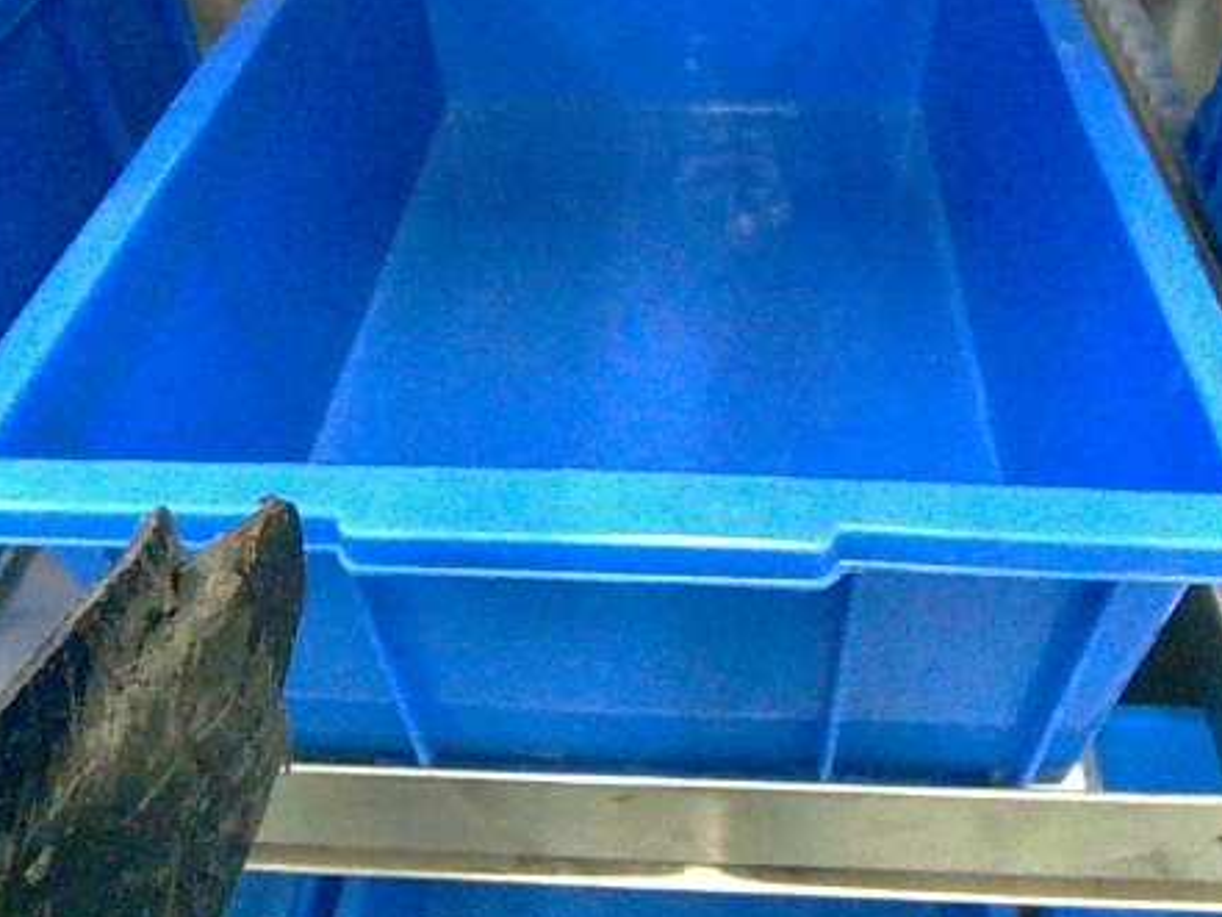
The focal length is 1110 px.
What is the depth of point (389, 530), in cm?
25.5
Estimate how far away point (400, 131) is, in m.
0.64
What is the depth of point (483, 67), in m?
0.72
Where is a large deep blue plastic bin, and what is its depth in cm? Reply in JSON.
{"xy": [663, 231], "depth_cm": 62.6}
